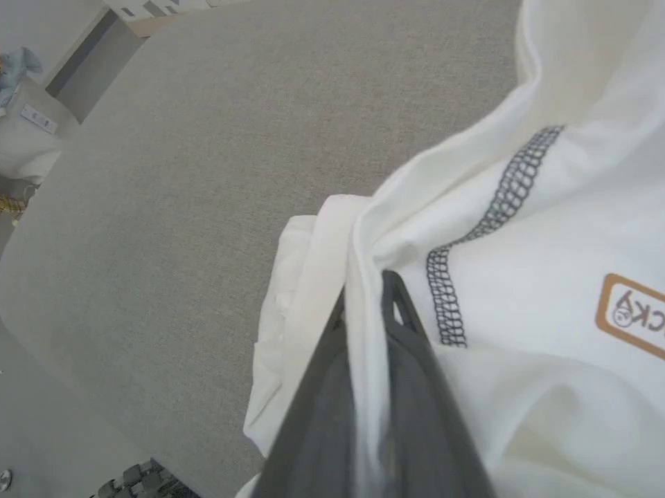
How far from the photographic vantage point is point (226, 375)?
21.3 cm

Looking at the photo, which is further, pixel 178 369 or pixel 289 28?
pixel 289 28

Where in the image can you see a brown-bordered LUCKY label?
(652, 324)

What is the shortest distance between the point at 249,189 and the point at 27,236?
32.3 centimetres

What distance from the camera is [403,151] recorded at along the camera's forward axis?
0.695ft

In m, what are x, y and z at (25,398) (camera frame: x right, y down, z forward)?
(-0.994, 0.485, 1.134)

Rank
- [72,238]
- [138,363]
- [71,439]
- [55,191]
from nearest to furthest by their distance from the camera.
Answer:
[138,363] < [72,238] < [55,191] < [71,439]

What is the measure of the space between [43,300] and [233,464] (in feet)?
0.911

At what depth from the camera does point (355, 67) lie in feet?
0.862

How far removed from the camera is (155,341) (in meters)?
0.252

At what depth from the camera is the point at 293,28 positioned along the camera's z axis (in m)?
0.330

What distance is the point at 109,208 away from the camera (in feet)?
1.140

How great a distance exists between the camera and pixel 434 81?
0.223 metres

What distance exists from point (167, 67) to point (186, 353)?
14.12 inches

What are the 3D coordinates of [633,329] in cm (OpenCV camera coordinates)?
(11.9, 3.2, 12.1)

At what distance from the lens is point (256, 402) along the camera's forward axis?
0.638 ft

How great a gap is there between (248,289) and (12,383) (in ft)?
4.787

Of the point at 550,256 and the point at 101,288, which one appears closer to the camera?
the point at 550,256
